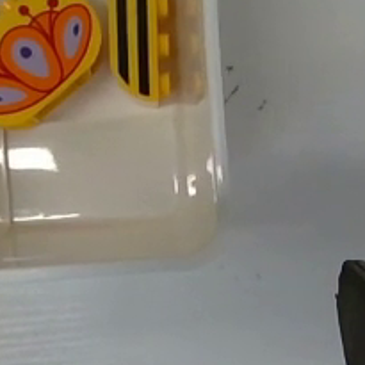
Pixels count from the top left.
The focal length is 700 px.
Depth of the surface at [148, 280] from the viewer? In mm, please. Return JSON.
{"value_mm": 313}
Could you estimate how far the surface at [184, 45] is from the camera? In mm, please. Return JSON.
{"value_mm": 279}
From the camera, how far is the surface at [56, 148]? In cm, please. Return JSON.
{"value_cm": 30.8}
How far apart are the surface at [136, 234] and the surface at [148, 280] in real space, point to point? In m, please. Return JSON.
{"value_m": 0.032}
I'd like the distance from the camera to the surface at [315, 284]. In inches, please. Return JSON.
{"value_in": 12.3}
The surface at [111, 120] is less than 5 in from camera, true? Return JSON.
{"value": false}
